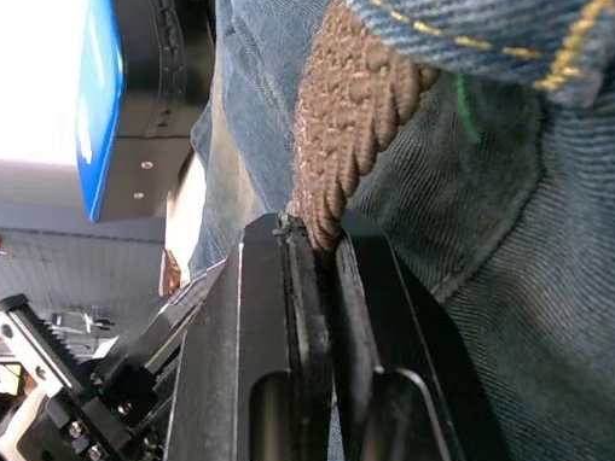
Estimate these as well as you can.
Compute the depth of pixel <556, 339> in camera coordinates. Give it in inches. Depth: 3 inches.
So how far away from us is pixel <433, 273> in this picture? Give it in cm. That's 10 centimetres.
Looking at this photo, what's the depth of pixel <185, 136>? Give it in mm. About 486 millimetres.
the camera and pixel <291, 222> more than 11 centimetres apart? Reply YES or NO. NO
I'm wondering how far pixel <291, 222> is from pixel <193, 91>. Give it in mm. 392 millimetres
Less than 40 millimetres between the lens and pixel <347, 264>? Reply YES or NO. NO
